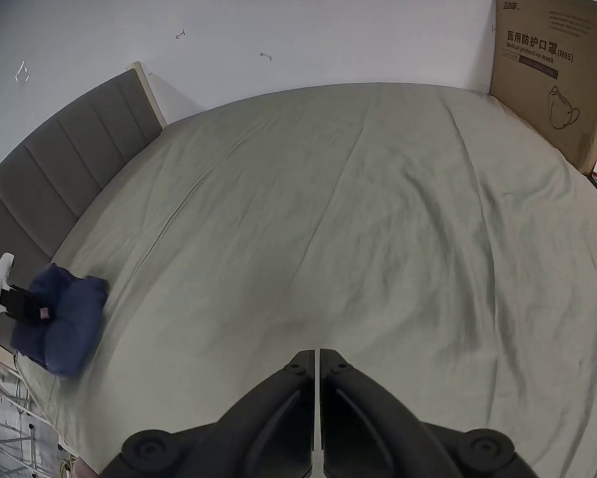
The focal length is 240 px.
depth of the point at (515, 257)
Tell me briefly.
Maybe 8.1 inches.
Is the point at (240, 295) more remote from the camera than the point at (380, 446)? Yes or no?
yes
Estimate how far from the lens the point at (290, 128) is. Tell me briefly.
The camera is 21.2 inches from the point at (290, 128).
